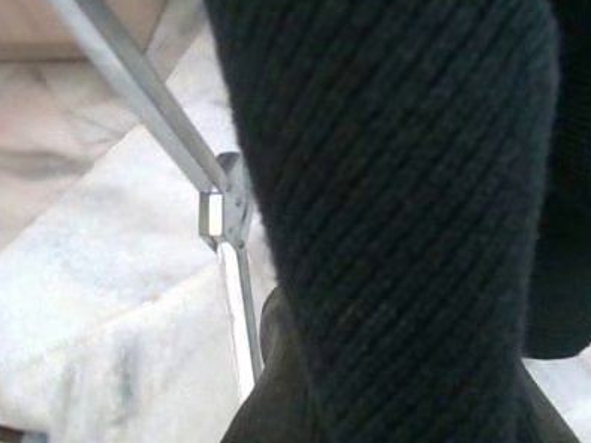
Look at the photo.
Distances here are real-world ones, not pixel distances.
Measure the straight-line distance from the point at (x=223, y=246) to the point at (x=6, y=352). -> The distance is about 19.4 inches.
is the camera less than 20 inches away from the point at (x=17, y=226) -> nope
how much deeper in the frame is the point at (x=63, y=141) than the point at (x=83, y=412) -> Roughly 9.5 inches.
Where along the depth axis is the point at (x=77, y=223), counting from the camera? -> 35.8 inches or so.
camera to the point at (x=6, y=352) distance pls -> About 32.4 inches from the camera.
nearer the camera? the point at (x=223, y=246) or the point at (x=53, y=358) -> That would be the point at (x=223, y=246).
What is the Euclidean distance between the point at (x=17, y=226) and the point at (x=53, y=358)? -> Just about 9.1 inches.
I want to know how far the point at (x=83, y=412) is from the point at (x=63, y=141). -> About 17.6 inches.
